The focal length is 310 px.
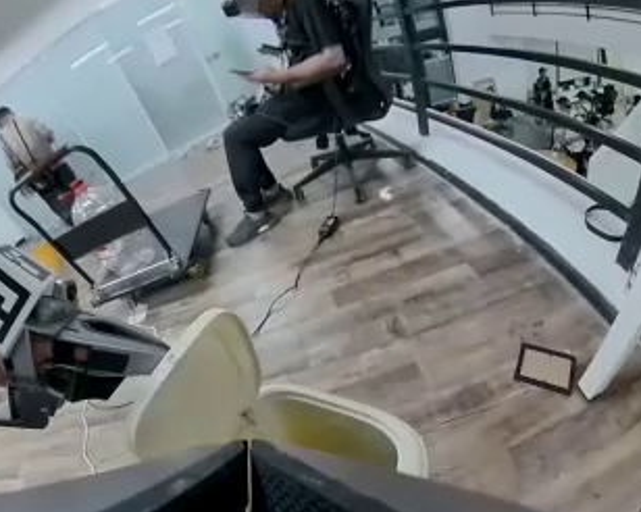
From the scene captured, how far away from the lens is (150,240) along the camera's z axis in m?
1.457

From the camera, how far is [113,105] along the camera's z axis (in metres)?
3.751

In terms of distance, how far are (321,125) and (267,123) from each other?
248mm

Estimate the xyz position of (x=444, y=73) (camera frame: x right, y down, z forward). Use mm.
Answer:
(2762, -3899, 6412)

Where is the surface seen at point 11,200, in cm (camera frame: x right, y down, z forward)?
(-125.0, -26.8, 91.7)

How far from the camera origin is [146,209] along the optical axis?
2763 millimetres

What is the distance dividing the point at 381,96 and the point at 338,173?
58.4cm

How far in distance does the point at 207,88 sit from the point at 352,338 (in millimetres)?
4414

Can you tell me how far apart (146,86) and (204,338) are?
4.835 m

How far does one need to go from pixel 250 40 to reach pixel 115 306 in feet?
13.393

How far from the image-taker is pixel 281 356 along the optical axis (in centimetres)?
100.3

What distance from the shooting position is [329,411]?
1.413 ft

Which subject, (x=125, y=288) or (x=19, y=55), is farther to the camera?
(x=19, y=55)

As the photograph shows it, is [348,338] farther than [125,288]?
No

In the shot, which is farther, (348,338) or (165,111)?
(165,111)

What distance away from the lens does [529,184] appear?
123.4 cm

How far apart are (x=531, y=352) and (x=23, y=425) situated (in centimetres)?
105.1

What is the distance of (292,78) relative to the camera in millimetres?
1268

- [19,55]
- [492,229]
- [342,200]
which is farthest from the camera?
[19,55]

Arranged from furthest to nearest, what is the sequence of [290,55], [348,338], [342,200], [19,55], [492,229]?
[19,55] → [342,200] → [290,55] → [492,229] → [348,338]

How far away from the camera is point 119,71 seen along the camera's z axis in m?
3.555

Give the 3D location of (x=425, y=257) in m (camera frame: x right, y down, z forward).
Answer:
(0.397, 0.001, 1.200)

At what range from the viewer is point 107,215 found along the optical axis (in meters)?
1.121
